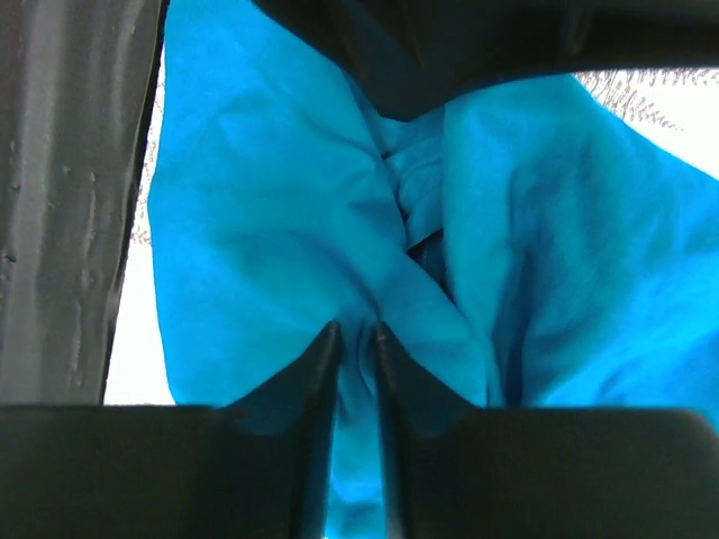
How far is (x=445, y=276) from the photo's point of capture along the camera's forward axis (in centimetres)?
15.6

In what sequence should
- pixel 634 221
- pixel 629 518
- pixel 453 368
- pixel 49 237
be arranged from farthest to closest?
pixel 49 237 > pixel 453 368 > pixel 634 221 > pixel 629 518

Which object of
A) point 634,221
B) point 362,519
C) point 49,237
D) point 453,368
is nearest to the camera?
point 634,221

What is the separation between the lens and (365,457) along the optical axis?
6.10 inches

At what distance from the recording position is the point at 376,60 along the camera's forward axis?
11.2cm

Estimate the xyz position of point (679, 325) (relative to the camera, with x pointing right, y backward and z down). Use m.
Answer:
(0.095, -0.130, 0.015)

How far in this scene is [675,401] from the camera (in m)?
0.152

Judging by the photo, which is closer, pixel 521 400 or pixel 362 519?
pixel 521 400

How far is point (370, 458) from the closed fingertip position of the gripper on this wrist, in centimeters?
4.7

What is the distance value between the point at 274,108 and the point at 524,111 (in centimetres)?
8.3

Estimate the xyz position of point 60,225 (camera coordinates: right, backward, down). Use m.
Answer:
(-0.153, -0.222, -0.025)

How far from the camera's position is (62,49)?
0.201 meters

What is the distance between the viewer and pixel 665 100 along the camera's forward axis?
0.171 metres

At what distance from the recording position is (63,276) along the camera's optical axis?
22.9 cm

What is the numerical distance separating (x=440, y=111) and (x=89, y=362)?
22.2cm

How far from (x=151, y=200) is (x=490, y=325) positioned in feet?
0.430

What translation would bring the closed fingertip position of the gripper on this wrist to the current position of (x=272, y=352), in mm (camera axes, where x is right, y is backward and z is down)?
(-29, -5, 8)

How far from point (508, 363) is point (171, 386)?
12.7 centimetres

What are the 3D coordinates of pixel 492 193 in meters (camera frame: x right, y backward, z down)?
(0.043, -0.141, -0.026)

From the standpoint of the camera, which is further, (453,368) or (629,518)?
(453,368)

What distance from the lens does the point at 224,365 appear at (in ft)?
0.529

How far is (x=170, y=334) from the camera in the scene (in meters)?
0.167

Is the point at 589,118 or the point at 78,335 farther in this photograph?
the point at 78,335

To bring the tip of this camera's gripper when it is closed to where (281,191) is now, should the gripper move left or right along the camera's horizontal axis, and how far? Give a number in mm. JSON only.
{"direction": "left", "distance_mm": 27}

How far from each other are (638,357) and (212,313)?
147 millimetres

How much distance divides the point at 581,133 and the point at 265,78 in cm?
10.4

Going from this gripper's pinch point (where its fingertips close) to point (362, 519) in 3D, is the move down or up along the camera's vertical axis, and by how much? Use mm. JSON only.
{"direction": "down", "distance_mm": 75}
